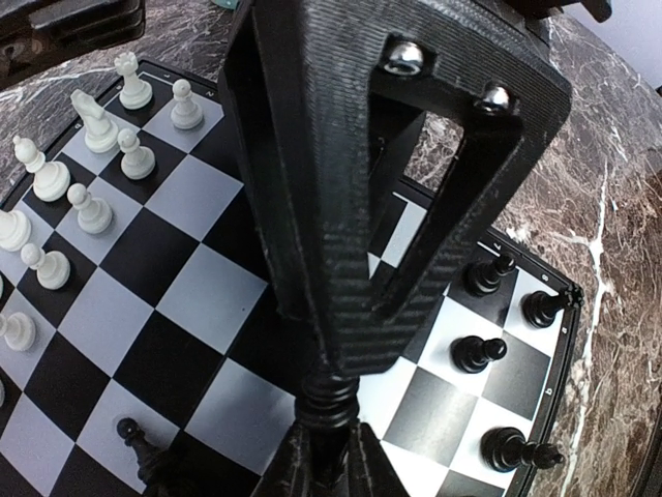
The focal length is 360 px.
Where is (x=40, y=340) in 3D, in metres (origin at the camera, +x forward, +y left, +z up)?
(0.108, 0.113, -0.036)

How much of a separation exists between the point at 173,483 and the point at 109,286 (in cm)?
7.7

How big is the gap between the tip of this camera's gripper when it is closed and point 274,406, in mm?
30

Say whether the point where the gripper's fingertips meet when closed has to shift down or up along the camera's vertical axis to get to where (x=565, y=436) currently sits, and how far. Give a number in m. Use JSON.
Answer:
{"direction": "down", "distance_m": 0.044}

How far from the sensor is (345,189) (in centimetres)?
5.5

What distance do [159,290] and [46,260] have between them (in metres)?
0.05

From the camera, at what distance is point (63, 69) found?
0.596ft

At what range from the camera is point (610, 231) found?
0.19 meters

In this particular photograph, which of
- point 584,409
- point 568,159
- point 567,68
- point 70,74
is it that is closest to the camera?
point 584,409

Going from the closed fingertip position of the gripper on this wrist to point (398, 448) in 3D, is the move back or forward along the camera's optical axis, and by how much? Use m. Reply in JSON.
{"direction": "forward", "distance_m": 0.023}

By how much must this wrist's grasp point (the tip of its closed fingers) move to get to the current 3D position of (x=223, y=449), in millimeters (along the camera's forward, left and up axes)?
(14, 37, -15)

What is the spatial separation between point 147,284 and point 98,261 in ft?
0.08

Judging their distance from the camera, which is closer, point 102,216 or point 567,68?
point 102,216

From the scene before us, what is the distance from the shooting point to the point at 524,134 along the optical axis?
61 mm

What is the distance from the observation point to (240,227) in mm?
139

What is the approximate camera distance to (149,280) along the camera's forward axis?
125mm

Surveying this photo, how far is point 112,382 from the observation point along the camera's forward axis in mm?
108

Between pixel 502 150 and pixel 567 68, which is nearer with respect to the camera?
pixel 502 150

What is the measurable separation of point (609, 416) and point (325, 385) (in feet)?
0.62

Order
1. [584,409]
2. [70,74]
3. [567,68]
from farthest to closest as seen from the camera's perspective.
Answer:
[567,68], [70,74], [584,409]

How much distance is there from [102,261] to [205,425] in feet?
0.25

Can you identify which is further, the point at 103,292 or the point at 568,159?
the point at 568,159

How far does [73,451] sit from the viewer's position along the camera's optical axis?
9.5cm

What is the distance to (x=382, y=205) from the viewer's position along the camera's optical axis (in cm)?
11.3

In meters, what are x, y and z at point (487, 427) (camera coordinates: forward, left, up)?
(0.122, -0.067, -0.072)

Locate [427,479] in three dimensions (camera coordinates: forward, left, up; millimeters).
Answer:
(111, -40, -87)

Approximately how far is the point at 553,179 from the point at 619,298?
9.2 cm
